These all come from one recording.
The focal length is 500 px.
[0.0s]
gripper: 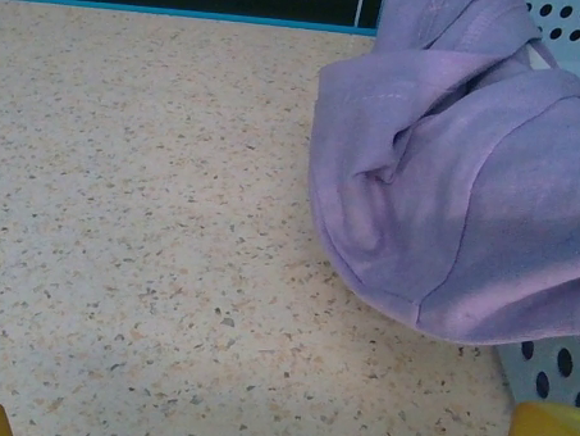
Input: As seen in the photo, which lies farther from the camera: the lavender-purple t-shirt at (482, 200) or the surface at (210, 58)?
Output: surface at (210, 58)
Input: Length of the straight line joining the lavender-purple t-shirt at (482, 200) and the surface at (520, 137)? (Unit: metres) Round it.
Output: 0.02
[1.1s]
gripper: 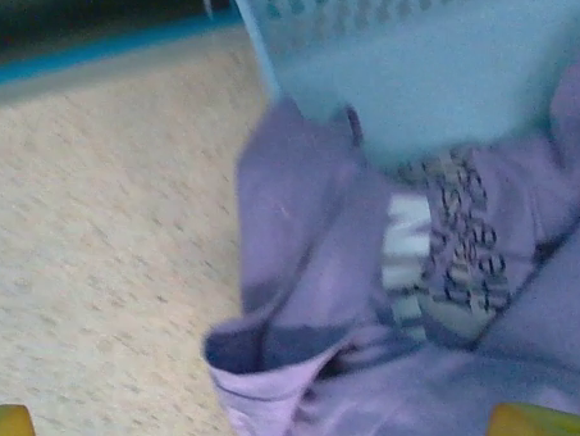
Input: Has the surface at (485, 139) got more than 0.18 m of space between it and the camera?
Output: Yes
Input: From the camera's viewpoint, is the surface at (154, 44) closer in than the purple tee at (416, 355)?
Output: No
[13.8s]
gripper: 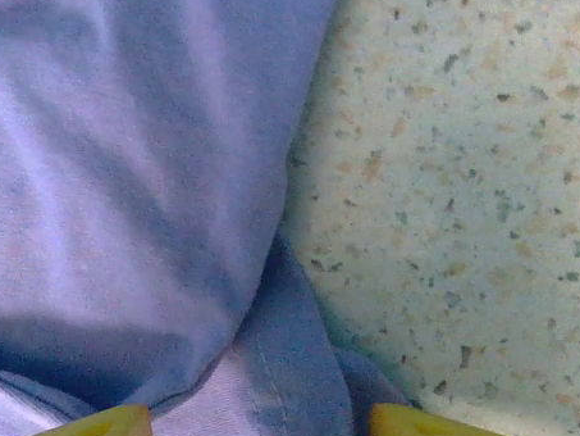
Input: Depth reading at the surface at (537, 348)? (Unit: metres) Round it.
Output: 0.10
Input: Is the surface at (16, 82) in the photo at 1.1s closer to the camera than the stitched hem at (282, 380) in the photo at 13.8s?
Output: No
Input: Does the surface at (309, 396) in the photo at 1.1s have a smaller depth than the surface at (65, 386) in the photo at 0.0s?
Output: No
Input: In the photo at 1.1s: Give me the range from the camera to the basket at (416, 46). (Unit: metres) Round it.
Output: 0.35
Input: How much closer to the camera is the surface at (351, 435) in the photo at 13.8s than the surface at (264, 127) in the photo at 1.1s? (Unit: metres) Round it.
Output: 0.14
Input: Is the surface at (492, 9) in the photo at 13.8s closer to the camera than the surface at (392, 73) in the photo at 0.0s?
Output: Yes
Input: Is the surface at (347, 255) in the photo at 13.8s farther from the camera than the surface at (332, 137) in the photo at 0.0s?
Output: No
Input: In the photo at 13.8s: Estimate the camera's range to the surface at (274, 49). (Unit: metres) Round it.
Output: 0.10
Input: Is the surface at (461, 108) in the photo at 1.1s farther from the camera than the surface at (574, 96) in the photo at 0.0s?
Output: Yes
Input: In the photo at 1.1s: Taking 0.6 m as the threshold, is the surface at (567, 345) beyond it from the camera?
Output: No
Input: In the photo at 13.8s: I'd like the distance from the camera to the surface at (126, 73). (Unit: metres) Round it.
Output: 0.10
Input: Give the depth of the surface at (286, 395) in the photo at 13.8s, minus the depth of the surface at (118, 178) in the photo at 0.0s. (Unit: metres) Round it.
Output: -0.15
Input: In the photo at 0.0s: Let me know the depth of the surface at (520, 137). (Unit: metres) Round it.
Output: 0.16
